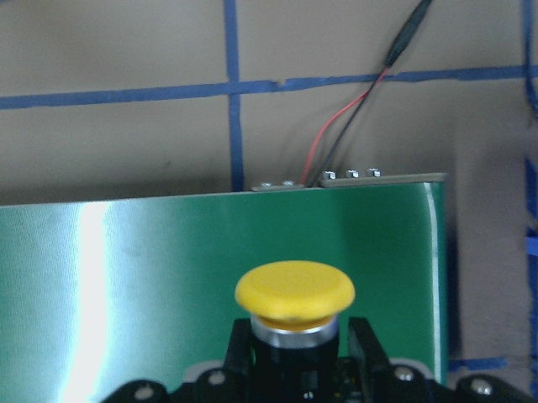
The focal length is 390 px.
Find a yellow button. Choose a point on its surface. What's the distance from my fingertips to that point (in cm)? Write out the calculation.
Where the fingertips would meet: pixel (299, 342), depth ≈ 16.0 cm
Yellow button: pixel (292, 294), depth ≈ 13.7 cm
Forward = object depth − fingertip depth = 13.7 − 16.0 = -2.3 cm
Right of the fingertips ≈ -0.4 cm
Down from the fingertips ≈ -2.5 cm
Total distance = √(forward² + right² + down²) = √((-2.3)² + (-0.4)² + (-2.5)²) = 3.4 cm
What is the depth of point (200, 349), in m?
0.26
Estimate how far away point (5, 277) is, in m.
0.25
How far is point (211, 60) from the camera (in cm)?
31.5
